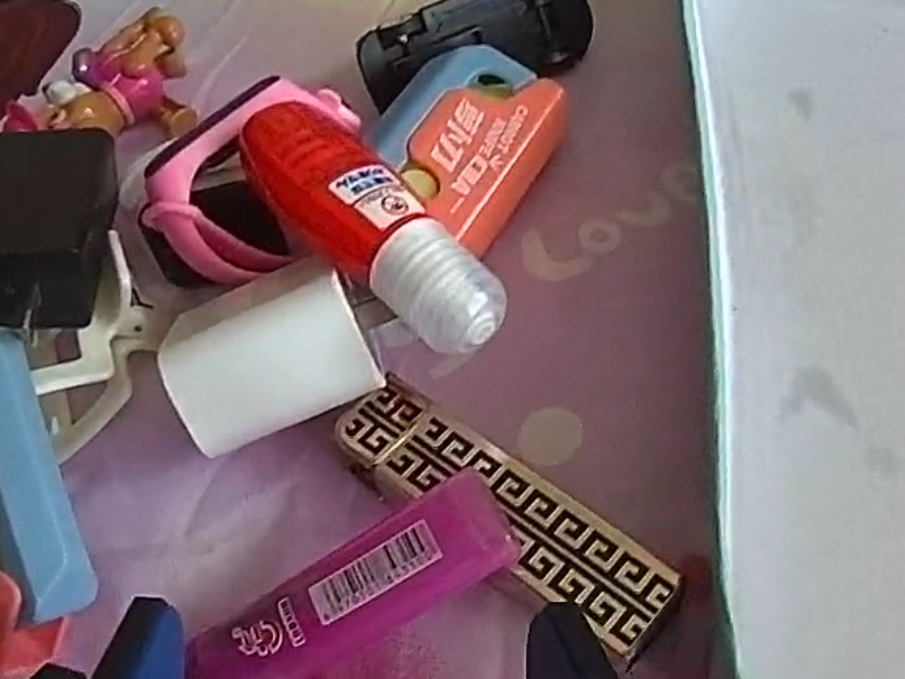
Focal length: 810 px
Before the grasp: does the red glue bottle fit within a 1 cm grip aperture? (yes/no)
no

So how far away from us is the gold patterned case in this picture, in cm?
16.7 cm

